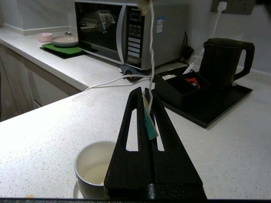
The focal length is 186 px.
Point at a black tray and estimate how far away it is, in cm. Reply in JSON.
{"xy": [209, 108], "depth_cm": 57.6}
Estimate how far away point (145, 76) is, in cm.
76.2
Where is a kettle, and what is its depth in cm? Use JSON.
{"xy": [221, 63], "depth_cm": 61.6}
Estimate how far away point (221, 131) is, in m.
0.50
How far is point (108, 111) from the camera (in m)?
0.57
